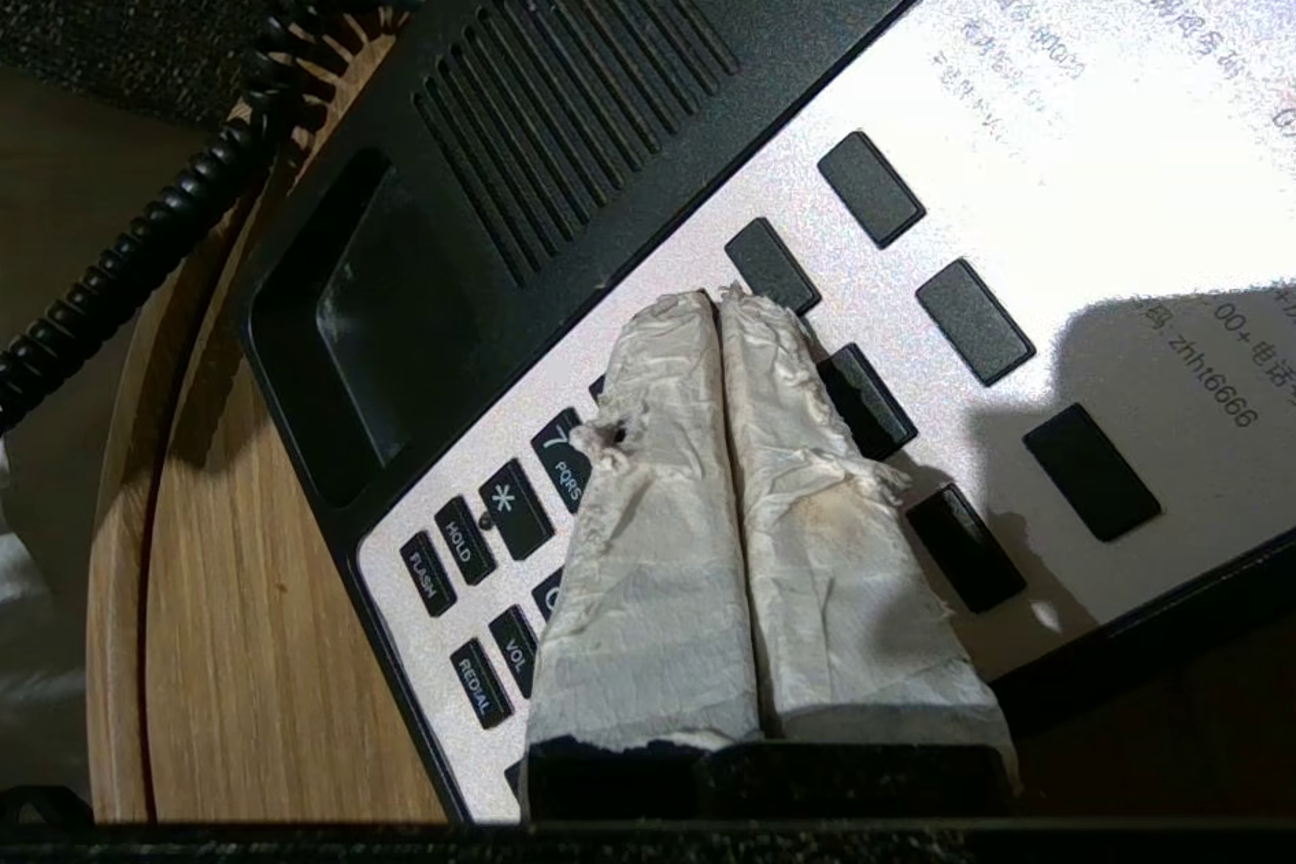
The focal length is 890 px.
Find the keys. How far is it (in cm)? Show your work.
Pixel: (771, 266)
Opposite edges: (741, 232), (802, 316)
Size in pixels = √((802 - 741)² + (316 - 232)²) = 104 px
Actual size ≈ 1.5 cm
Distance from the camera = focal length · actual size / size in pixels = 890 · 1.5 / 104 = 12.8 cm
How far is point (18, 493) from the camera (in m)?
0.423
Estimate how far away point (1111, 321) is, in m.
0.101
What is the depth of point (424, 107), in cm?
16.5
